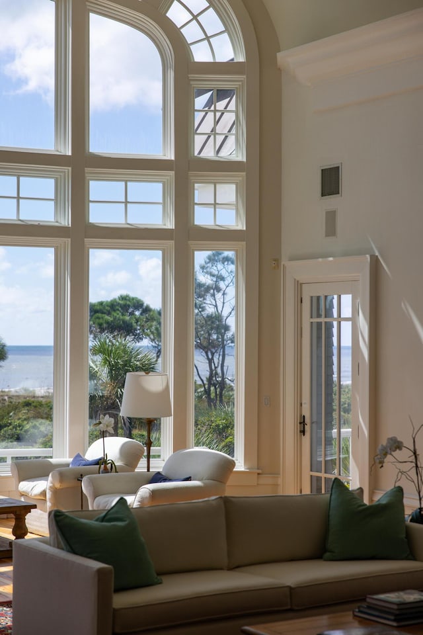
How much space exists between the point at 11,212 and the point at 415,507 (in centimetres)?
459

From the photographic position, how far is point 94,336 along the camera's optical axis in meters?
7.90

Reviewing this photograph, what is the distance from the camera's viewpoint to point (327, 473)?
744 cm

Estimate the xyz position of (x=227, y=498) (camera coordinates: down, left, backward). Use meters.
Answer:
(1.02, -0.09, -4.53)

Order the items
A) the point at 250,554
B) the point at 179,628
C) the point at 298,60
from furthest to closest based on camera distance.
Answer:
the point at 298,60, the point at 250,554, the point at 179,628

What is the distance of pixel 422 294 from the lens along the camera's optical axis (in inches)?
265

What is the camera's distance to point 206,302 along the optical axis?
8.02 metres

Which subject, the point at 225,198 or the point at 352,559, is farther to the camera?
the point at 225,198

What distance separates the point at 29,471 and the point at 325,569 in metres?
3.60

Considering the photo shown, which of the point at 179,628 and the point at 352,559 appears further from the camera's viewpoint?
the point at 352,559

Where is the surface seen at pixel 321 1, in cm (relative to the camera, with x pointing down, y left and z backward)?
(-293, -102, -741)

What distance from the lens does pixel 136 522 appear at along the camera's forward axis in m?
4.00

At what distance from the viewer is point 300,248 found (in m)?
7.70

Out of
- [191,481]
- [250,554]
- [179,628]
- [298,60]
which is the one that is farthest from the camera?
[298,60]

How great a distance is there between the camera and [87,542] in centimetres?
379

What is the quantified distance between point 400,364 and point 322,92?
2647 millimetres

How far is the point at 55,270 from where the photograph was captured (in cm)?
785

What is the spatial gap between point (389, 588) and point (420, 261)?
3.27 m

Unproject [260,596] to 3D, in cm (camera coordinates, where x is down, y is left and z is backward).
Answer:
(137, -24, -392)

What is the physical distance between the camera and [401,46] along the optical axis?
6.76m

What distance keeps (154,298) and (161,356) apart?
587mm

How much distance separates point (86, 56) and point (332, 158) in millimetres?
2622
